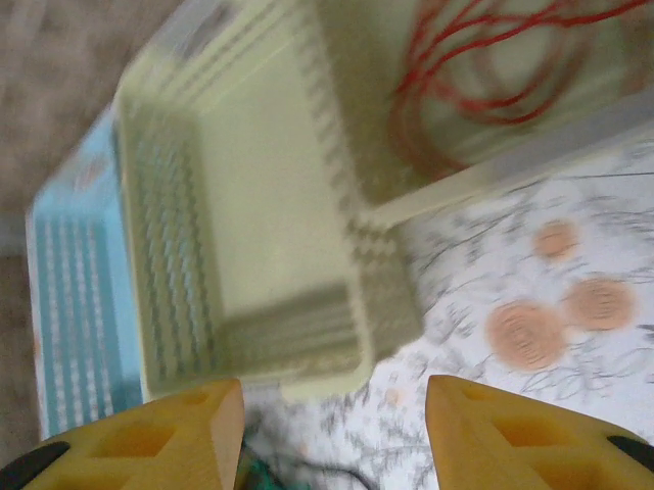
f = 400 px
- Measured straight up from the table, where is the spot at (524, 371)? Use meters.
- roughly 0.000 metres
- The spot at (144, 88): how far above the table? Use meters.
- roughly 0.059 metres
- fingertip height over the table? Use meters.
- roughly 0.169 metres
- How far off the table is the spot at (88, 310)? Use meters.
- roughly 0.029 metres
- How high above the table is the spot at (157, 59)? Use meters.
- roughly 0.067 metres
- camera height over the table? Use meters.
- roughly 0.246 metres
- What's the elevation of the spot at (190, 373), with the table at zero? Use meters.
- roughly 0.045 metres
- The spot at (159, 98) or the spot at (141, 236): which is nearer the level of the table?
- the spot at (159, 98)
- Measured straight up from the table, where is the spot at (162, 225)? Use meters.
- roughly 0.050 metres
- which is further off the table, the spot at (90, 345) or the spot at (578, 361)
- the spot at (90, 345)
